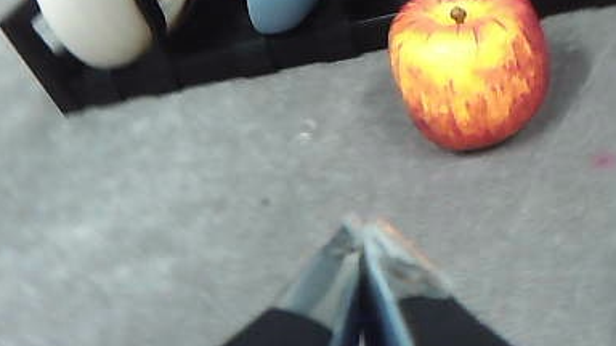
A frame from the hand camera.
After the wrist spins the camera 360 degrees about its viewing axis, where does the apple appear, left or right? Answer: Right
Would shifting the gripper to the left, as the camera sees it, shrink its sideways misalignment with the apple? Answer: No
